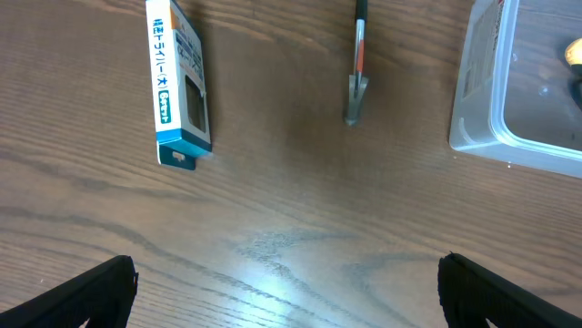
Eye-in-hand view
Does the blue-and-white box at pixel <180, 108> lie closer than 8 cm to the tips of the claw? Answer yes or no.
no

